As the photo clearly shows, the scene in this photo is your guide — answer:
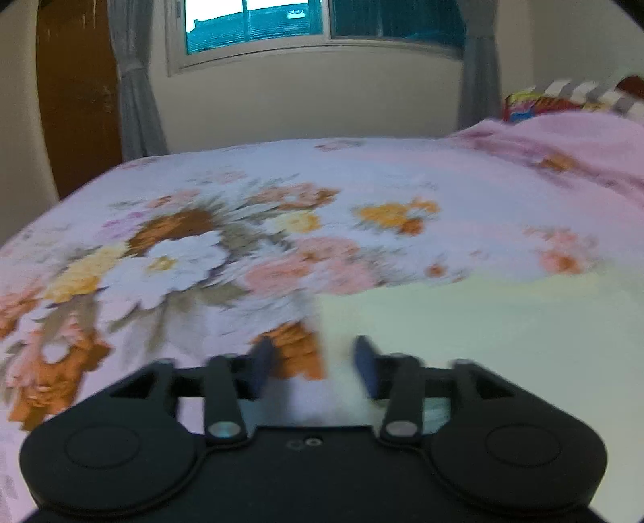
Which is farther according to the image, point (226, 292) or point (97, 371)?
point (226, 292)

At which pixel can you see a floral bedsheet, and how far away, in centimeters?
(201, 241), 29.5 centimeters

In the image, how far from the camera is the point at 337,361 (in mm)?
161

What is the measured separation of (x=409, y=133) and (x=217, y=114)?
102.3 centimetres

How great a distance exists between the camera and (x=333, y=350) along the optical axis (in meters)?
0.167

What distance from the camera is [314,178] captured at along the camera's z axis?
1.483 feet

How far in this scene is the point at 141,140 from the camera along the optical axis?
129.3 cm

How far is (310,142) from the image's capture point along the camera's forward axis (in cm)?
74.7

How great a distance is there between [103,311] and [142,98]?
5.167 ft

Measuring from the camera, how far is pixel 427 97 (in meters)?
1.291

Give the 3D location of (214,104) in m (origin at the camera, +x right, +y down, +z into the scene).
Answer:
(-0.528, -0.906, 1.338)

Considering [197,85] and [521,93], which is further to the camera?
[197,85]

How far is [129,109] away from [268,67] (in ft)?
2.544

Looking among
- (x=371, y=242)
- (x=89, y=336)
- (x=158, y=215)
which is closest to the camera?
(x=89, y=336)

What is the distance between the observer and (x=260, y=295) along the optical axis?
215mm

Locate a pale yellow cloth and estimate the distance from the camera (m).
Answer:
(483, 322), 0.173 m

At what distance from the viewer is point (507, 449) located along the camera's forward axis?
4.6 centimetres

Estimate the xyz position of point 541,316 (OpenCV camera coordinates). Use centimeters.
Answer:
(16.6, 3.0, 17.0)

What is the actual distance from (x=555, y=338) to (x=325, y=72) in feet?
5.060
